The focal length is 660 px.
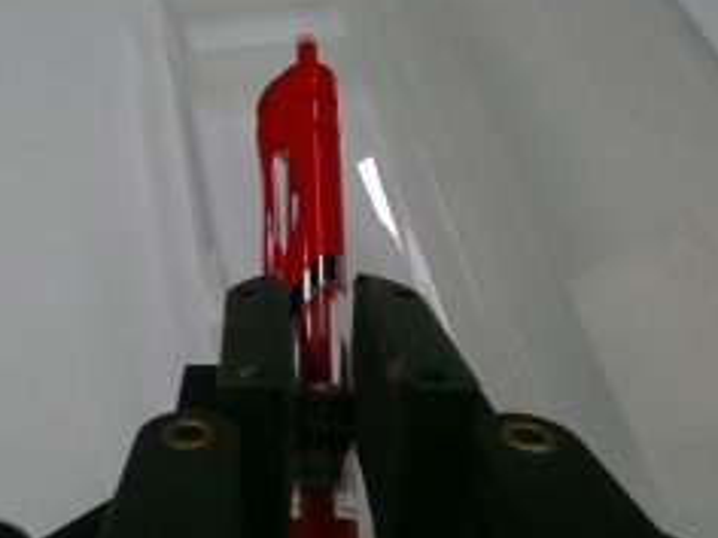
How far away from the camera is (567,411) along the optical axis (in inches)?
7.54

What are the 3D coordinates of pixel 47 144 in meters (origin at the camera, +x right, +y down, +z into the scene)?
(-0.103, -0.042, 0.206)

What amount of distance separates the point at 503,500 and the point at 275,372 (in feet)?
0.087

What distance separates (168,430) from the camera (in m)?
0.067

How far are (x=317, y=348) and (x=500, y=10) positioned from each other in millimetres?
162

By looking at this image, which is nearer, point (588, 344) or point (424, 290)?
point (588, 344)

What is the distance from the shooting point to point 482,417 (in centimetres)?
7.4

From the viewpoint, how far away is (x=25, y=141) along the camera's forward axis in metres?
0.205

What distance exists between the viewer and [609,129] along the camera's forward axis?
0.545 feet

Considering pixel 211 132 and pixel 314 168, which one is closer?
pixel 314 168

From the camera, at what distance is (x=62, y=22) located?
0.762 ft

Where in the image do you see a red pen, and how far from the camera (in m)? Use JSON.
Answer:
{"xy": [302, 174], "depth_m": 0.104}

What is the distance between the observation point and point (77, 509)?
155 mm

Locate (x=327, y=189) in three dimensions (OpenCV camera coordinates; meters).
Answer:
(-0.005, -0.012, 0.103)

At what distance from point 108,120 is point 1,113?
3.7cm

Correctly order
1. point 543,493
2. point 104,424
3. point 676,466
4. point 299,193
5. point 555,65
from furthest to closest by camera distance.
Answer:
point 555,65, point 104,424, point 676,466, point 299,193, point 543,493

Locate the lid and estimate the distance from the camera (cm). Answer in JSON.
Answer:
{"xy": [640, 174], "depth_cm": 15.6}

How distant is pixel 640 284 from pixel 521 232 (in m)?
0.068

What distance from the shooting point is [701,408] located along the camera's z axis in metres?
0.141
